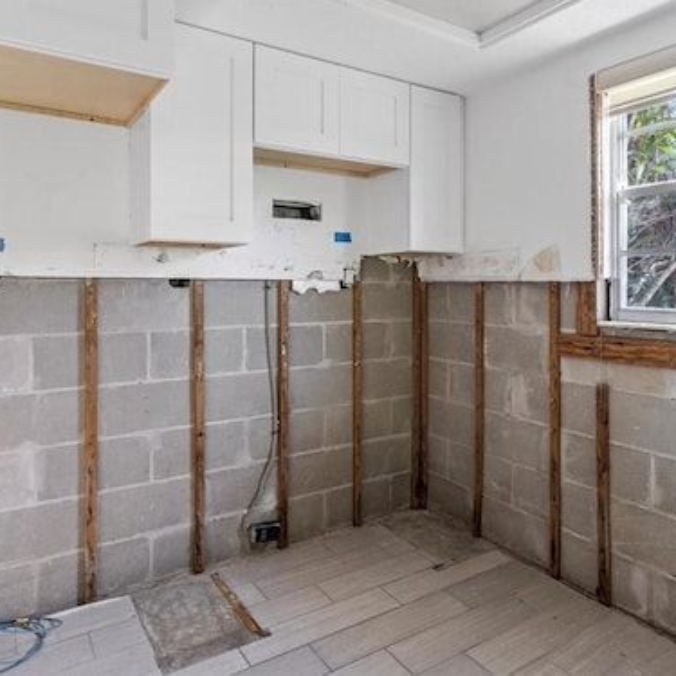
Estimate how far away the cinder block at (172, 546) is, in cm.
271.3
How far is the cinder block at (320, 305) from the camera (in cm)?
318.9
